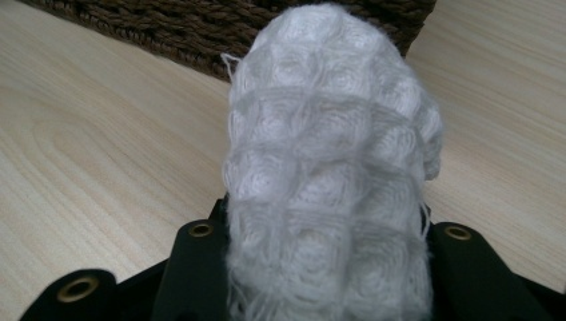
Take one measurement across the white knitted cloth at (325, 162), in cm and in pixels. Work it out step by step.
Actual span ≈ 5.9 cm
Edge pixels: (226, 162), (438, 162)
Apparent span = 438 - 226 = 212 px
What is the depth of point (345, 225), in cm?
6.0
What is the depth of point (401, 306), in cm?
5.8
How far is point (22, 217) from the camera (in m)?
0.128
